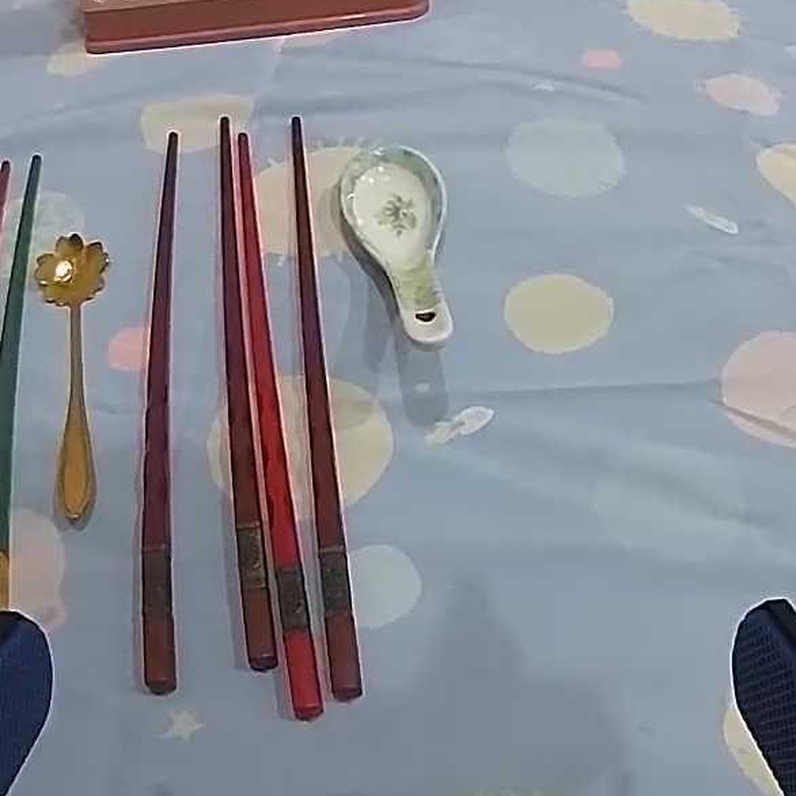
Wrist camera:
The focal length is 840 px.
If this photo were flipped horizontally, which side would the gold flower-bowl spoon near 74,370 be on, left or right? Right
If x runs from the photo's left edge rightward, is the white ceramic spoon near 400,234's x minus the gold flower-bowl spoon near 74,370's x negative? No
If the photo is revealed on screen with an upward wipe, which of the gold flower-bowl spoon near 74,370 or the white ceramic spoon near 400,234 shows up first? The gold flower-bowl spoon
